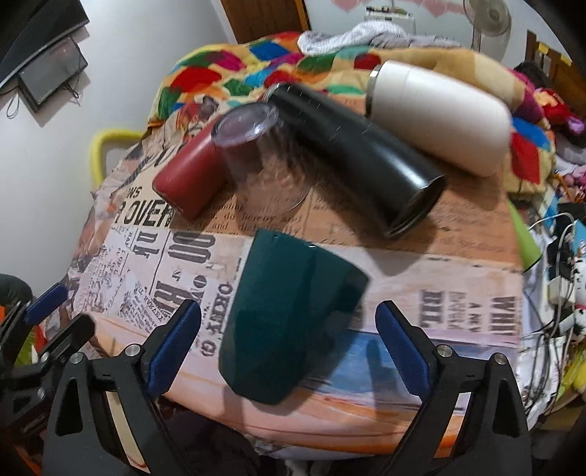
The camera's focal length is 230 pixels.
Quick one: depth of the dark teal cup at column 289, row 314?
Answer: I'd estimate 10.0 centimetres.
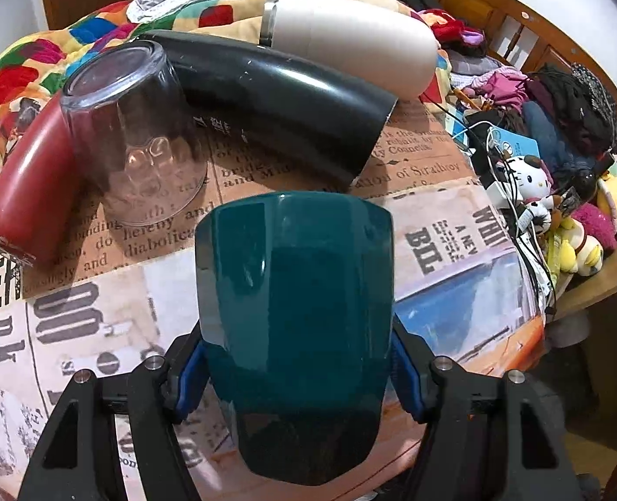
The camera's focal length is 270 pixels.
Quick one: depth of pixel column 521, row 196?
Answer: I'd estimate 41.7 centimetres.
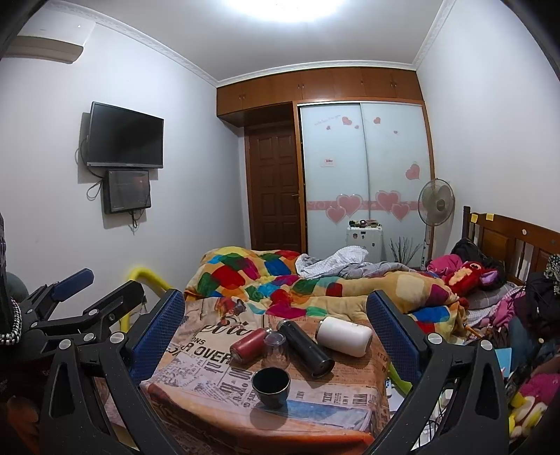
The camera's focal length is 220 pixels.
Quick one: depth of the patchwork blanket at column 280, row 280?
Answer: I'd estimate 117.0 centimetres.
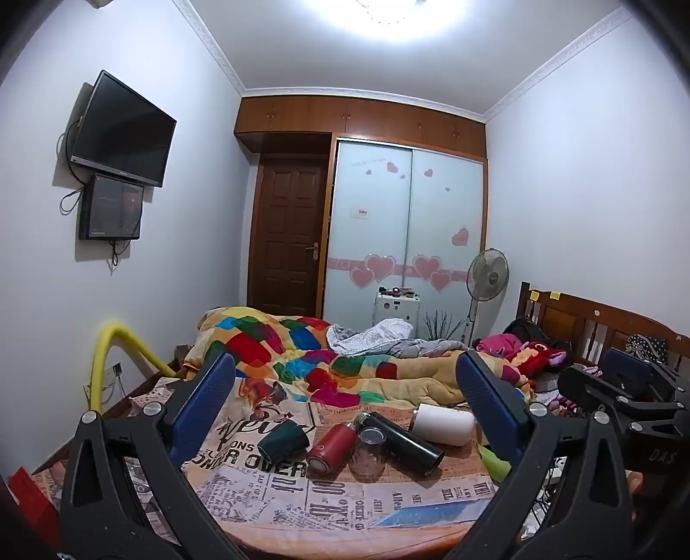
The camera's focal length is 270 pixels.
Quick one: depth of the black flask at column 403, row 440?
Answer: I'd estimate 44.0 centimetres.
